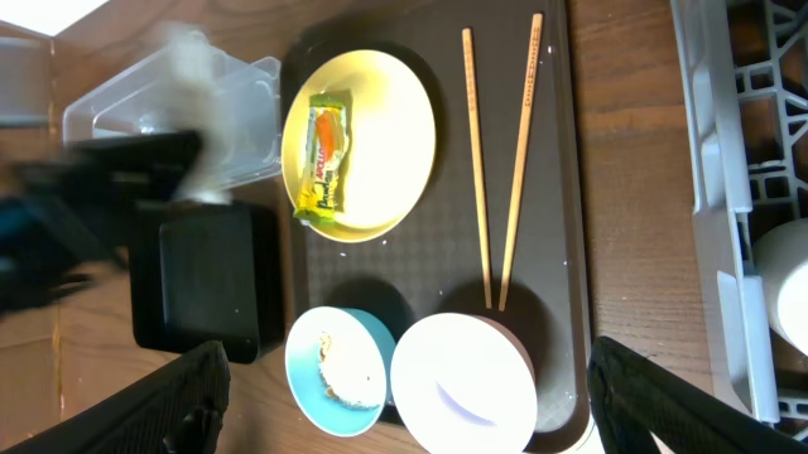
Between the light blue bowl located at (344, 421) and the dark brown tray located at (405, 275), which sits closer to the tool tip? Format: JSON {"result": "dark brown tray"}
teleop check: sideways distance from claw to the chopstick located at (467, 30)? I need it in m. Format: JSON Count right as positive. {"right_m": 0.055}
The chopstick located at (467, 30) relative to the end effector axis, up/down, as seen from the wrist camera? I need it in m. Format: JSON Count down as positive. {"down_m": -0.078}
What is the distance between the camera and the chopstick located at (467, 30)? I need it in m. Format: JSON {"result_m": 0.349}
